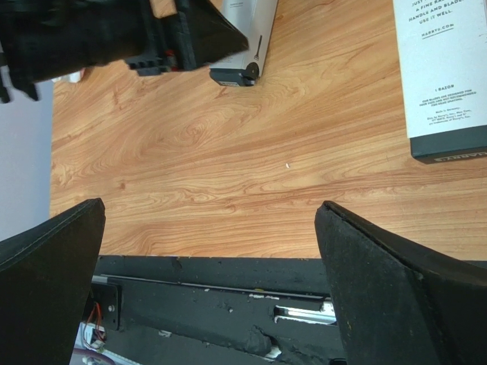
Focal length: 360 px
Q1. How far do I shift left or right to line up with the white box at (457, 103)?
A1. Right: 16.7 cm

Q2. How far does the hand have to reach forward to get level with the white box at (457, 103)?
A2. 10.4 cm

